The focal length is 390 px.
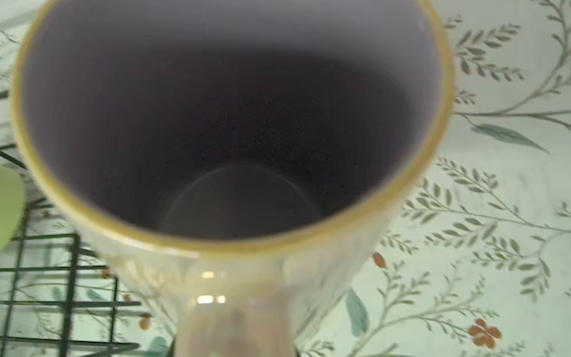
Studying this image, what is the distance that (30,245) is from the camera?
0.352m

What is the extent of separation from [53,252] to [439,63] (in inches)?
14.68

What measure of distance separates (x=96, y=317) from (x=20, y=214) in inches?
4.51

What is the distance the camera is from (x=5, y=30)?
1.491 feet

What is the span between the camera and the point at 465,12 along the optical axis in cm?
29.0

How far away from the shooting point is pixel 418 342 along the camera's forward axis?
0.251 metres

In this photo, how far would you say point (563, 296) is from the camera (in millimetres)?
239

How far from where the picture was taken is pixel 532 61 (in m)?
0.270

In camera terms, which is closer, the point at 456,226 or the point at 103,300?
the point at 456,226

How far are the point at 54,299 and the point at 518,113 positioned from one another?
38.5 cm

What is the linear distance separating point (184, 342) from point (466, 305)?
0.723ft

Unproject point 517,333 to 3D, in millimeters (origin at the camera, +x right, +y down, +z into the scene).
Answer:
(124, 77, 240)

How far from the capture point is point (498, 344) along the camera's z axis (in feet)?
0.791

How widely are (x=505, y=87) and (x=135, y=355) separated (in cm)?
31.8

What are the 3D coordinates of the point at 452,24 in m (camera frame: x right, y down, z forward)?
(0.119, -0.106, 0.290)

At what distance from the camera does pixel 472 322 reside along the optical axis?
24.7 centimetres

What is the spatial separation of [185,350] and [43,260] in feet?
1.149

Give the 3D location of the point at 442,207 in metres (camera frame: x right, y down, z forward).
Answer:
(0.097, 0.015, 0.264)

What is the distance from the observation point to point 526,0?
28.0cm

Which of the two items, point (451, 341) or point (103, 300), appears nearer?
point (451, 341)
